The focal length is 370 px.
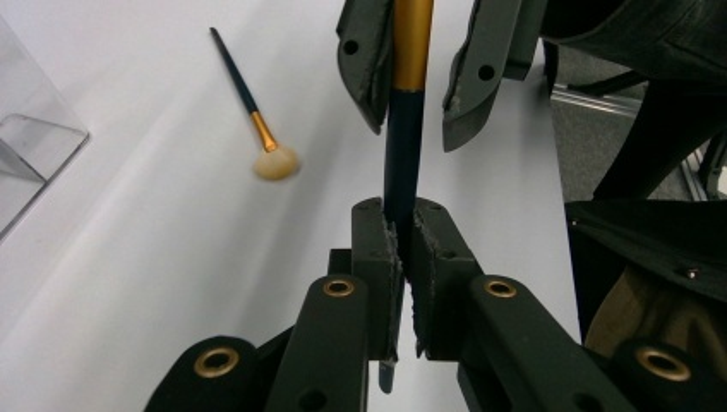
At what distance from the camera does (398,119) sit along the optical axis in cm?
9.1

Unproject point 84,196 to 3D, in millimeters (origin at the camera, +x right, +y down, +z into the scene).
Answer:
(-164, -6, 218)

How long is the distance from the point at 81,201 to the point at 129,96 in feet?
0.29

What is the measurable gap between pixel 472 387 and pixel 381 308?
0.076ft

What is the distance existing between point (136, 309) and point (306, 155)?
13.0cm

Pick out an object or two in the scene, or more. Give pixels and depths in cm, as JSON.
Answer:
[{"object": "makeup brush", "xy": [403, 146], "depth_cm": 9.3}]

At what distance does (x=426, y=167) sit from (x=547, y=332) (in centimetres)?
19.7

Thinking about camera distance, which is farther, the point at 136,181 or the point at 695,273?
the point at 695,273

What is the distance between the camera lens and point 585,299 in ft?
1.06

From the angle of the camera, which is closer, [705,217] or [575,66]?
[705,217]

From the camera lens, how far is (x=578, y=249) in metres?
0.35

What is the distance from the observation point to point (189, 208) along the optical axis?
0.721ft

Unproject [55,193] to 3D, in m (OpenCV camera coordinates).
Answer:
(-0.181, -0.008, 0.217)

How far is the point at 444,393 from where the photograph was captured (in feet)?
0.59

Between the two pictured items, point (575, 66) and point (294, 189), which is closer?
point (294, 189)

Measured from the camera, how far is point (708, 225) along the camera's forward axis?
0.31m

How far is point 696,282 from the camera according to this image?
10.86 inches

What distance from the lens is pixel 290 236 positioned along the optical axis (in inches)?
8.52
